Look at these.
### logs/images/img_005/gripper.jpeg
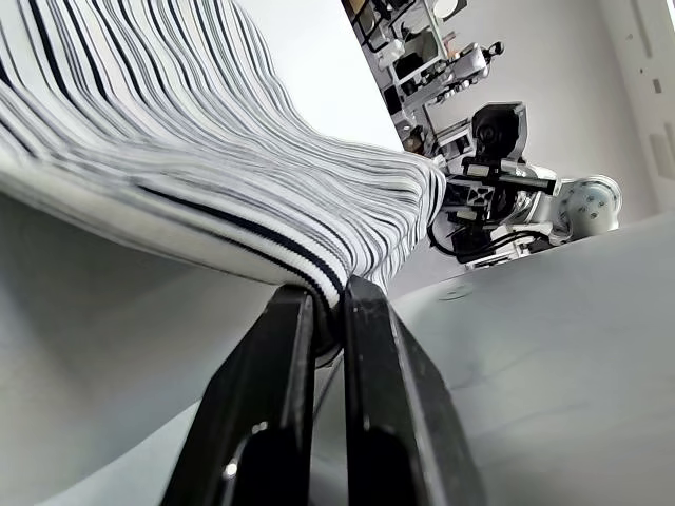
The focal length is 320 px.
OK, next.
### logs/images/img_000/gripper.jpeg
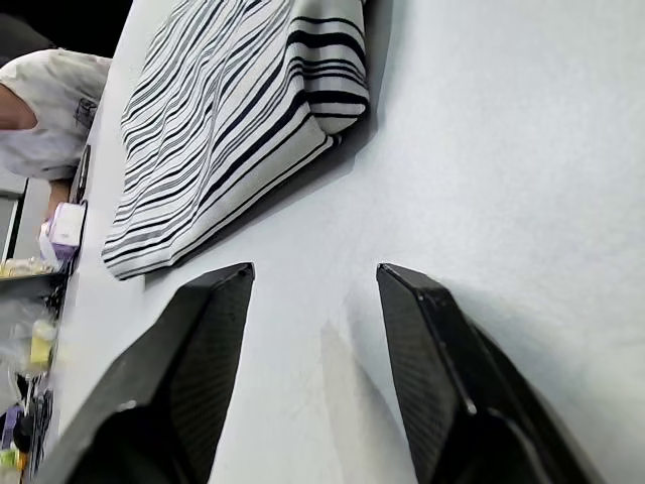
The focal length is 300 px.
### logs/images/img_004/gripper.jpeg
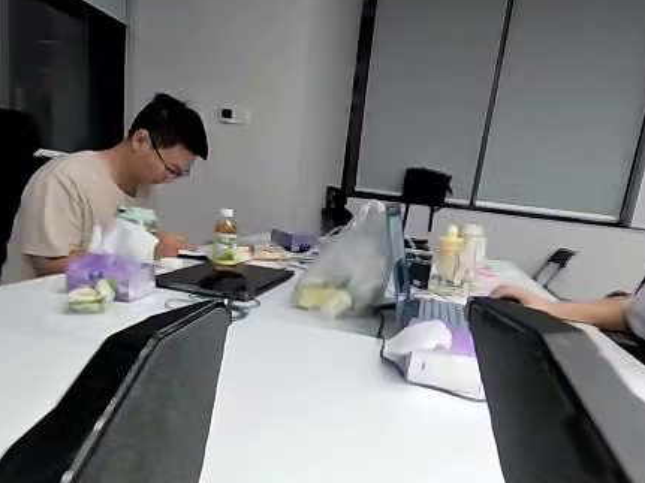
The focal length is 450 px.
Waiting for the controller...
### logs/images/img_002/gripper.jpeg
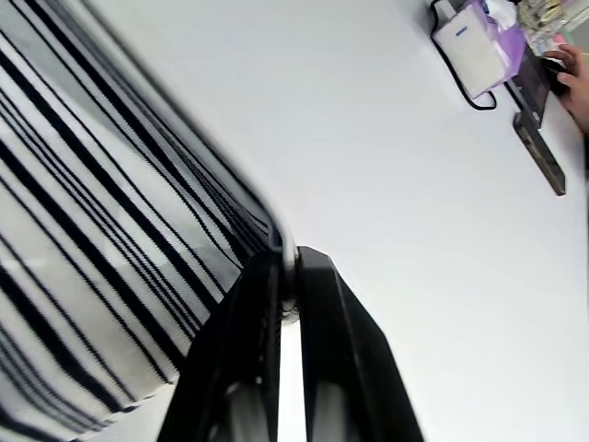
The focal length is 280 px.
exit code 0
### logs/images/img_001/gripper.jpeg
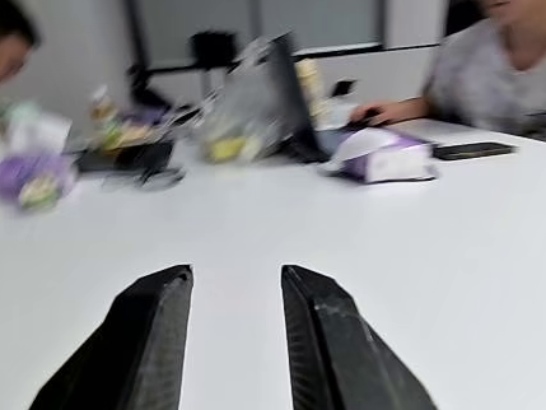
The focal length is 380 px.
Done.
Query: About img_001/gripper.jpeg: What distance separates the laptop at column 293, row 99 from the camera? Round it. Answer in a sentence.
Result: Relative to the camera, the laptop at column 293, row 99 sits at a depth of 0.83m.
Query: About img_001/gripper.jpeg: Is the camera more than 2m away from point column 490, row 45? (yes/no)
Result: No.
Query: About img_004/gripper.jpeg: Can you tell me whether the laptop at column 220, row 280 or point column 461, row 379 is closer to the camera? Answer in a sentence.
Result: In the comparison between the laptop at column 220, row 280 and point column 461, row 379, the closer to the camera is point column 461, row 379.
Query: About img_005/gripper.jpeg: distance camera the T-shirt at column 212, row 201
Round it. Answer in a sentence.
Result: The camera depth at the T-shirt at column 212, row 201 is 0.09m.
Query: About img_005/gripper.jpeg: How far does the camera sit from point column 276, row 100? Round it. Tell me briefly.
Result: Point column 276, row 100 lies at roughly 0.25m from the camera.
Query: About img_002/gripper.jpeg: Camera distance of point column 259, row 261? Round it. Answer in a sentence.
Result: Looking through the camera, point column 259, row 261 is about 0.08m away.
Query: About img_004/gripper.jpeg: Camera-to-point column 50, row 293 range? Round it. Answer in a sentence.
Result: Point column 50, row 293 has a depth from the camera of 0.82m.
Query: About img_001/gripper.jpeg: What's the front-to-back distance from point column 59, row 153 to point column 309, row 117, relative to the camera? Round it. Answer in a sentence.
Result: From the camera, point column 309, row 117 is more distant than point column 59, row 153 by 0.12m.
